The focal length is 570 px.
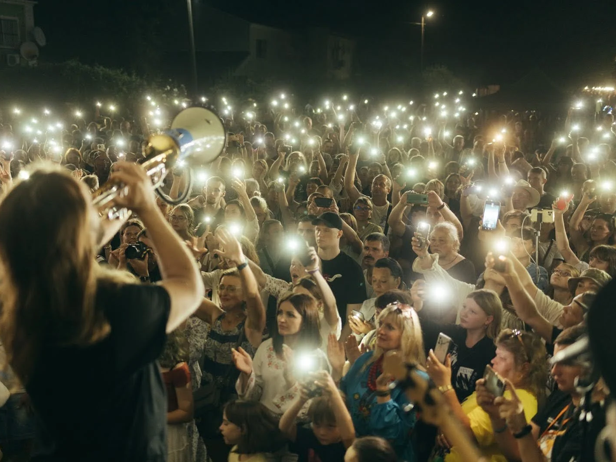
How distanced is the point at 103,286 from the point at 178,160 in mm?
757

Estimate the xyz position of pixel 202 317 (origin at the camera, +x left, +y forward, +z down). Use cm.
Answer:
(88, 475, 72)

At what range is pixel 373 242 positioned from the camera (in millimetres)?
6037

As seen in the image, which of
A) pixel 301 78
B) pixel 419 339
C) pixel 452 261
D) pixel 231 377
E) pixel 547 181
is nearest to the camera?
pixel 419 339

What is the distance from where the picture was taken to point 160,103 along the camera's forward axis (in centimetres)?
2651

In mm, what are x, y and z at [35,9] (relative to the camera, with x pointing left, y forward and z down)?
(17004, 35345, -13848)

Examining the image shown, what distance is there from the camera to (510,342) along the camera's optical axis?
11.6ft

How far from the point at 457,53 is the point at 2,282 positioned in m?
45.6

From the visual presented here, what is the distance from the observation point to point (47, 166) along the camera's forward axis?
1.89m

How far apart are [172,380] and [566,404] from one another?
8.18 ft

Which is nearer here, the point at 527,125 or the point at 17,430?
the point at 17,430

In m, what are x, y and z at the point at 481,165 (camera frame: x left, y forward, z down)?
(-3.14, 10.41, -1.18)

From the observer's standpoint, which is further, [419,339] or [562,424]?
[419,339]

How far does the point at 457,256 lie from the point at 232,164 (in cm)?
491

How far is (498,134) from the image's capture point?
33.9 ft

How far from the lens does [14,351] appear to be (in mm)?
1841

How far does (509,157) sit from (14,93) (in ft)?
72.8

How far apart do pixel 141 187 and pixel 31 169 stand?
36 centimetres

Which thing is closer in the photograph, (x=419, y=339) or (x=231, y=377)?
(x=419, y=339)

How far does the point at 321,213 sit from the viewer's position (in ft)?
24.0

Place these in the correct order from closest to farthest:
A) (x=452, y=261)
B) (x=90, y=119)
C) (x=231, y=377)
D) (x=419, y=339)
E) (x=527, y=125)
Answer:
(x=419, y=339), (x=231, y=377), (x=452, y=261), (x=527, y=125), (x=90, y=119)

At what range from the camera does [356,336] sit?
4612 mm

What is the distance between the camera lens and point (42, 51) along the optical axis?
117 feet
